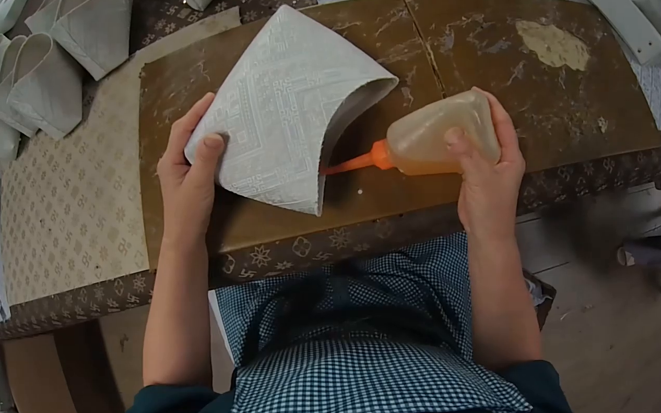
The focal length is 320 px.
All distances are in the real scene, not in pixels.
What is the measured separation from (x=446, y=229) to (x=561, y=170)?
18.0 cm

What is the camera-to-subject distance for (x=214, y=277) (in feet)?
1.173

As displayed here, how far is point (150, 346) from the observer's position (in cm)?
28.8

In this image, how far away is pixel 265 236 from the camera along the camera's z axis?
0.357 metres

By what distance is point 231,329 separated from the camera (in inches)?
21.47

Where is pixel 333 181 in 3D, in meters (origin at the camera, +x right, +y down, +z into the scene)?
(0.003, -0.027, 0.351)

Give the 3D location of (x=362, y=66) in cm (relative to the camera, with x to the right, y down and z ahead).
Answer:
(3.0, -14.0, 29.6)

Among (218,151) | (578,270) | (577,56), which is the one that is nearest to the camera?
(218,151)

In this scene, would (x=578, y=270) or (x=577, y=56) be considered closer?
(x=577, y=56)

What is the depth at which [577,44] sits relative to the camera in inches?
13.35

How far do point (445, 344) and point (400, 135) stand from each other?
29.4cm

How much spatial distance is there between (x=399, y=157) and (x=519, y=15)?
33.3cm

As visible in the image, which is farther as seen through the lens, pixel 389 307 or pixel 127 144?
pixel 389 307

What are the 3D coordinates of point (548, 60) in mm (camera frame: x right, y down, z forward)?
(305, -220, 344)

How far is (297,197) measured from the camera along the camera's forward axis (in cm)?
29.9

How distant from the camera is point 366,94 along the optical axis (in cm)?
34.8

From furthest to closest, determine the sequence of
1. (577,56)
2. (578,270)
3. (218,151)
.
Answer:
(578,270) → (577,56) → (218,151)

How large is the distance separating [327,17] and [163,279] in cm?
38.5

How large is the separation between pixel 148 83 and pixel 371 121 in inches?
13.22

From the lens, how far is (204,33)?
0.408 metres

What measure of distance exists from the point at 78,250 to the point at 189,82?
31.4 cm

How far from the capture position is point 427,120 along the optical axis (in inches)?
10.74
